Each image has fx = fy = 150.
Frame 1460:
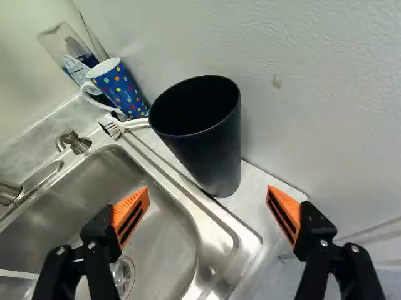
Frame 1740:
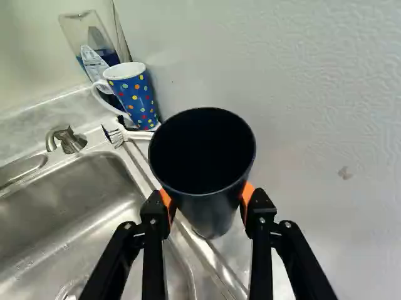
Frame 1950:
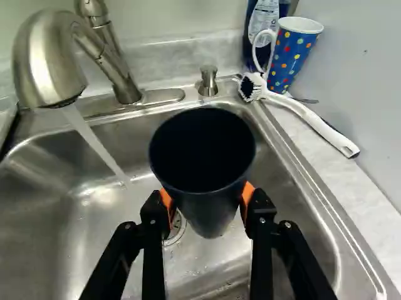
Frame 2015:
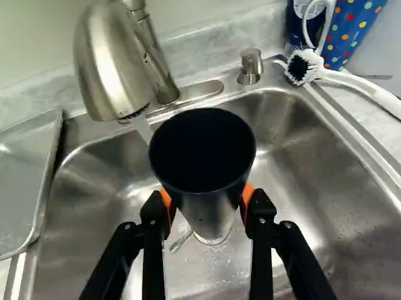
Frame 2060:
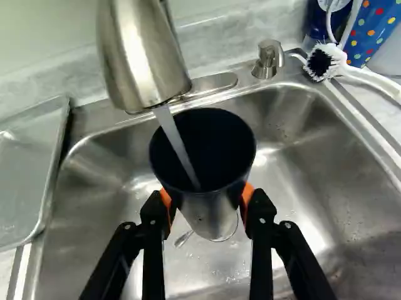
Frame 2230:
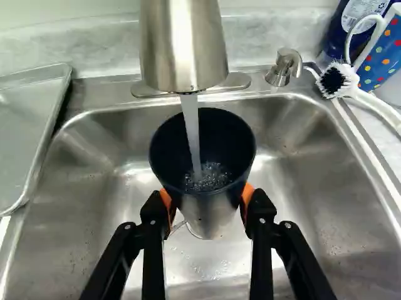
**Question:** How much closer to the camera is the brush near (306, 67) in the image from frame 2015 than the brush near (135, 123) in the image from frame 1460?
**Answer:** 0.113 m

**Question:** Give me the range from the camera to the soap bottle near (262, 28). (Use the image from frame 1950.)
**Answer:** 0.330 m

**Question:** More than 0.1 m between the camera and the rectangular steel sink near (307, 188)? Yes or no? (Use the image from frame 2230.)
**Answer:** yes

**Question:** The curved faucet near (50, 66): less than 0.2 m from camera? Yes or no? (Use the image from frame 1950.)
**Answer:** yes

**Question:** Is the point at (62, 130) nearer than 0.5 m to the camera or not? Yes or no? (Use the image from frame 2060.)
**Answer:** yes

